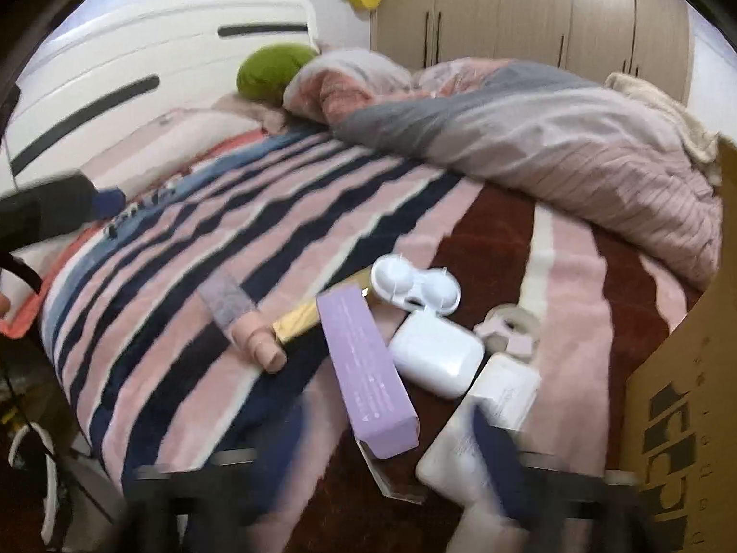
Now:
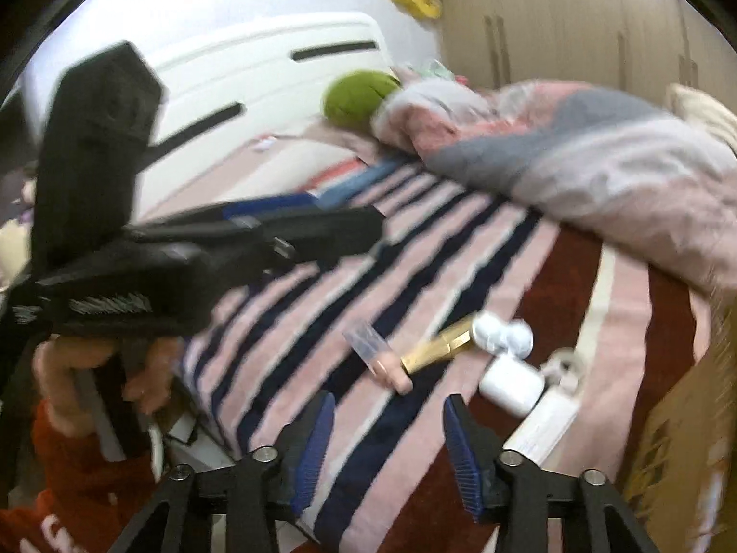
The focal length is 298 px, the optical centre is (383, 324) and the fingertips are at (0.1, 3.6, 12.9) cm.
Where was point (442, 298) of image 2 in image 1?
[334, 249]
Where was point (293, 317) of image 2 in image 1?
[156, 285]
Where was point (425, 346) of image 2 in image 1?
[306, 306]
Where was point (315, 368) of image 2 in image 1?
[170, 344]
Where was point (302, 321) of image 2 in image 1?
[164, 289]
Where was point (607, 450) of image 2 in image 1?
[589, 431]
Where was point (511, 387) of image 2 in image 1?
[436, 356]
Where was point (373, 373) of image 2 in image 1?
[234, 345]
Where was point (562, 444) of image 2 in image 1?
[525, 430]
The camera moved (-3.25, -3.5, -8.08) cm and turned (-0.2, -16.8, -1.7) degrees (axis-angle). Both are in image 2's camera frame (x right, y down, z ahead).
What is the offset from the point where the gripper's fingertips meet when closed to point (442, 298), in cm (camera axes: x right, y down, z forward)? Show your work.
In image 1: (334, 249)
Lens distortion: small
Without the rotation = (334, 249) rotated by (0.2, 16.8, 1.7) degrees = (424, 248)
Disparity in y = 248 - 298 = -50 px
Pixels from centre = 248 - 324 = -76 px
Depth = (focal length × move down - pixels from centre × move ahead) / disparity = (298 × (-3.5) - (-76) × (-8.08)) / (-50) = (-1043 - 614.08) / (-50) = -1657.08 / (-50) = 33.1 cm
Right of the camera = (x - centre x) × depth / focal length = (442 - 383) × 33.1 / 298 = 6.6 cm
Down from the camera = (y - centre y) × depth / focal length = (298 - 324) × 33.1 / 298 = -2.9 cm
Offset = (right, down, depth) - fingertips = (6.6, -2.9, 33.1) - (0.1, 3.6, 12.9) = (6.5, -6.5, 20.2) cm
Between the fingers? no
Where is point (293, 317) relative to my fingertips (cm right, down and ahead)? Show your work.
In image 1: (156, 285)
Lens distortion: too large to triangulate
Estimated depth ≈ 35.8 cm
Right of the camera ≈ -11.2 cm
Down from the camera ≈ -0.9 cm
Offset = (right, down, depth) - fingertips = (-11.2, -0.9, 35.8) - (0.1, 3.6, 12.9) = (-11.3, -4.5, 22.9) cm
Between the fingers? no
